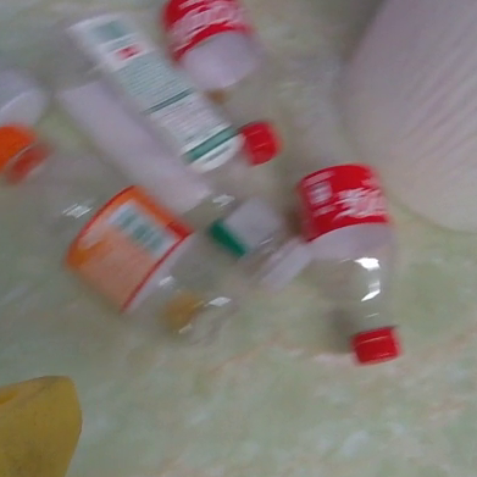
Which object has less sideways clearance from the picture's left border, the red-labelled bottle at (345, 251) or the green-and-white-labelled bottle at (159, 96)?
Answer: the green-and-white-labelled bottle
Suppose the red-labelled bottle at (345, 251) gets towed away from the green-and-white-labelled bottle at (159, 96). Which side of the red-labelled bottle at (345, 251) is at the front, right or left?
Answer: right
